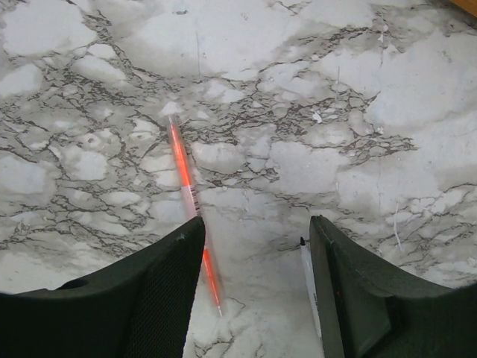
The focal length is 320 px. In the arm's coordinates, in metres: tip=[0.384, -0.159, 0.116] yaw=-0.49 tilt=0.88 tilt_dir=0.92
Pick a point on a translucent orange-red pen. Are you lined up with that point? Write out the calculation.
Translucent orange-red pen: at (189, 194)
Spot straight below the gripper: (237, 205)
Gap right in the picture ≈ -0.035 m
Gap up in the picture ≈ 0.008 m
Picture right, in the arm's axes = (cos(yaw), sin(yaw)) = (cos(-0.49), sin(-0.49)) = (0.882, -0.471)
Picture up, in the arm's axes = (-sin(yaw), cos(yaw)) = (0.471, 0.882)
Move = gap right × picture right + gap up × picture up = -0.035 × (0.882, -0.471) + 0.008 × (0.471, 0.882) = (-0.027, 0.024) m
New position = tip + move = (0.384, -0.159) + (-0.027, 0.024) = (0.357, -0.135) m
Distance to move = √((-0.027)² + 0.024²) = 0.036 m
Lined up (within 0.02 m)? 0.036 ≥ 0.02, so no
